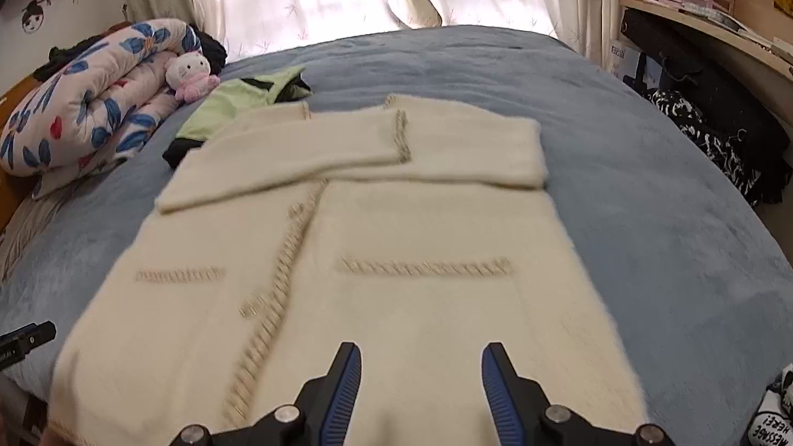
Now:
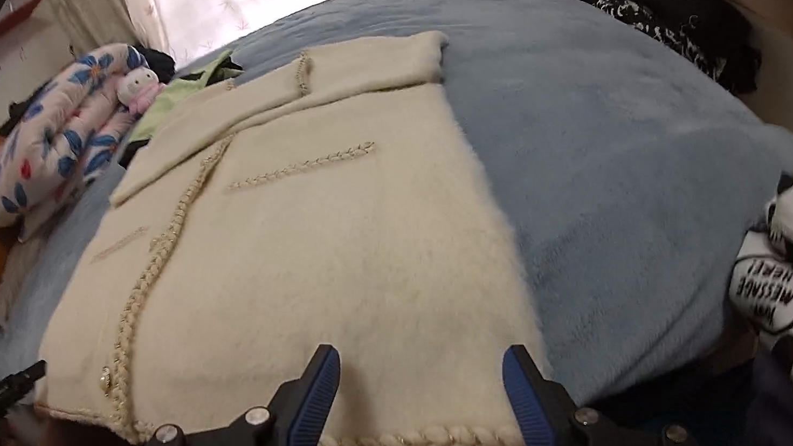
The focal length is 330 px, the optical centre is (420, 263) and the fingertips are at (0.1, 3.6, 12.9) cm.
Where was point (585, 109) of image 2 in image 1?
[672, 258]
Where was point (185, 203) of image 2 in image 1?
[286, 265]
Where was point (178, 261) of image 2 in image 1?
[293, 345]
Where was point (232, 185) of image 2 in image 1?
[348, 262]
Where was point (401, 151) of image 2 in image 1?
[537, 280]
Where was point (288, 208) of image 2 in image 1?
[437, 321]
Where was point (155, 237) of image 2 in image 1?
[249, 297]
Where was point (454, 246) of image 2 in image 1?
[606, 400]
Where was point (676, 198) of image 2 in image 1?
[735, 368]
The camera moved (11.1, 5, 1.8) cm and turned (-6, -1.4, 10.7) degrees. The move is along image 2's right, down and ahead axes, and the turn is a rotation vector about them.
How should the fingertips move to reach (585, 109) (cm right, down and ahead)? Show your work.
In image 1: (672, 258)
Lens distortion: too large to triangulate
Estimated depth ≈ 22.9 cm
Right of the camera ≈ 13.8 cm
Down from the camera ≈ -12.9 cm
From the fingertips = (right, down, depth) − fingertips = (13.8, -12.9, 22.9) − (0.1, 3.6, 12.9) = (13.7, -16.5, 10.0) cm
Between the fingers? no
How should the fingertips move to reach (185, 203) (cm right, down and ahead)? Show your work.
In image 1: (286, 265)
Lens distortion: too large to triangulate
Estimated depth ≈ 24.6 cm
Right of the camera ≈ -21.9 cm
Down from the camera ≈ -5.6 cm
From the fingertips = (right, down, depth) − fingertips = (-21.9, -5.6, 24.6) − (0.1, 3.6, 12.9) = (-22.0, -9.2, 11.7) cm
Between the fingers? no
